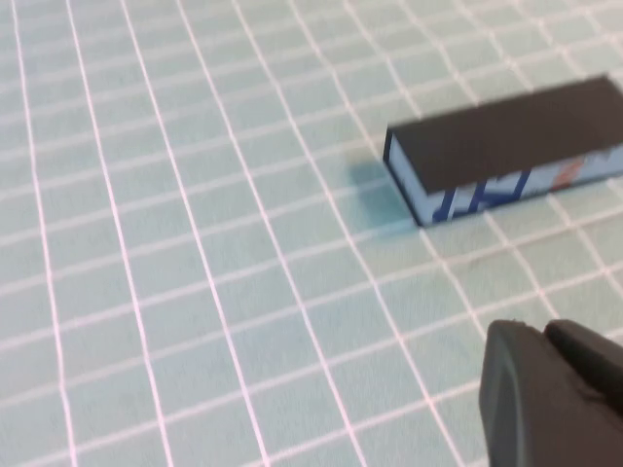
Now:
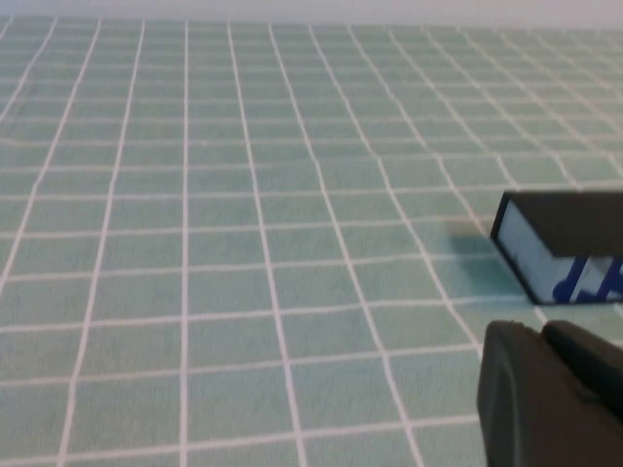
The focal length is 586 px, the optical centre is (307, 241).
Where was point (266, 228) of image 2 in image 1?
[187, 192]
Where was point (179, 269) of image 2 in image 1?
[120, 255]
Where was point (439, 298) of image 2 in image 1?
[343, 237]
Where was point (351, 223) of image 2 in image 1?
[262, 170]
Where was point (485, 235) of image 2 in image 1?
[378, 159]
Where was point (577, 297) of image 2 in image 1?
[453, 214]
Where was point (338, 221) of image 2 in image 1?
[249, 170]
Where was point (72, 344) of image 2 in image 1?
[50, 350]
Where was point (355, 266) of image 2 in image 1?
[270, 218]
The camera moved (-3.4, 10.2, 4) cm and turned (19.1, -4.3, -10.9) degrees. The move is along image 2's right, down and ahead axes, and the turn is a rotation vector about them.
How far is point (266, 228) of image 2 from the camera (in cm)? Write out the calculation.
Match in image 1: (187, 192)
Lens distortion: small
Corrected for the turn = (187, 192) rotated by (-19.1, 4.3, 10.9) degrees = (223, 371)
Parallax in y = 371 - 228 = 143 px
Pixels from centre = 371 - 241 = 130 px
Depth = (focal length * move down - pixels from centre * move ahead) / parallax = (586 * 10.2 - 130 * 4) / 143 = (5977.2 - 520) / 143 = 5457.2 / 143 = 38.2 cm
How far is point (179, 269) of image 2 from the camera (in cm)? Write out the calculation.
Match in image 1: (120, 255)
Lens distortion: small
Corrected for the turn = (120, 255) rotated by (-19.1, 4.3, 10.9) degrees = (140, 422)
Parallax in y = 422 - 269 = 153 px
Pixels from centre = 422 - 241 = 181 px
Depth = (focal length * move down - pixels from centre * move ahead) / parallax = (586 * 10.2 - 181 * 4) / 153 = (5977.2 - 724) / 153 = 5253.2 / 153 = 34.3 cm
